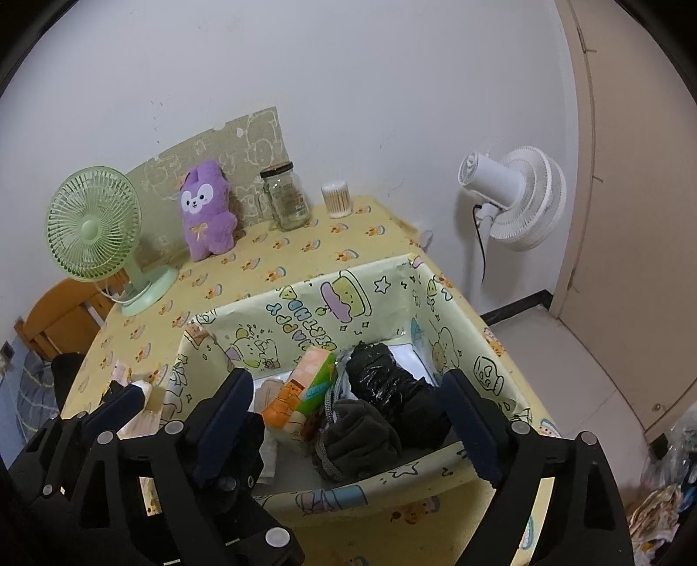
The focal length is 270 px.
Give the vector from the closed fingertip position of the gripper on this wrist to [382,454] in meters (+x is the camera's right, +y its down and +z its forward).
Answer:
(0.021, 0.056, 0.012)

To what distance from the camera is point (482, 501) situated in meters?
0.13

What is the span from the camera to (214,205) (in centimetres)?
50.2

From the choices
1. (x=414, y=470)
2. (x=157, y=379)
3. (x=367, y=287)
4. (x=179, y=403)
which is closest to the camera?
(x=414, y=470)

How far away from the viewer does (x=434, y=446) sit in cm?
15.6

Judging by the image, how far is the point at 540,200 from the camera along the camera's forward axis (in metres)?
0.45

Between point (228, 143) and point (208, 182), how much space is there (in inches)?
4.43

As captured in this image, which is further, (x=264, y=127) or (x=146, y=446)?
(x=264, y=127)

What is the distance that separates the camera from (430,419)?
0.15 m

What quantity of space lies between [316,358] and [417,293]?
0.09 meters

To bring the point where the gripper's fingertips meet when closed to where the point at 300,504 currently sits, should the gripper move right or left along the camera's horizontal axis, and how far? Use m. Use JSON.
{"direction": "left", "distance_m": 0.019}

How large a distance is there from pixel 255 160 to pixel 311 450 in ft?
2.00

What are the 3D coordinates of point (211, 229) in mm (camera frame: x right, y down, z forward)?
(-290, -152, 512)

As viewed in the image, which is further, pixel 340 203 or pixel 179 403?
pixel 340 203

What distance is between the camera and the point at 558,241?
2.889 feet

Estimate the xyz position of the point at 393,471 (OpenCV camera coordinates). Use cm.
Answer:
(1.9, 6.9, 9.1)

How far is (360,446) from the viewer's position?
0.476 ft

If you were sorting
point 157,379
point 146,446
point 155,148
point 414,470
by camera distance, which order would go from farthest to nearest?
point 155,148 → point 157,379 → point 414,470 → point 146,446

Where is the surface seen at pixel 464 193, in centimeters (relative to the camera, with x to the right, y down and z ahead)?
(35.0, -31.7, 70.0)

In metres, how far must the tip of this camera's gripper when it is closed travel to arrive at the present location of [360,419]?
0.05

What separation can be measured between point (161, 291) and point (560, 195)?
894 mm

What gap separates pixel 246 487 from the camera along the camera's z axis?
72 mm

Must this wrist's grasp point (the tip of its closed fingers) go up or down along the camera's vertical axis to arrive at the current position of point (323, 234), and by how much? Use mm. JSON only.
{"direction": "up", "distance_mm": 163}

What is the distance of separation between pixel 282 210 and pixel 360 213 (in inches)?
6.46

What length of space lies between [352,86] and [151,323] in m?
0.66

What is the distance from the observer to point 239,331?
207 millimetres

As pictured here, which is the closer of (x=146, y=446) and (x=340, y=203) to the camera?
(x=146, y=446)
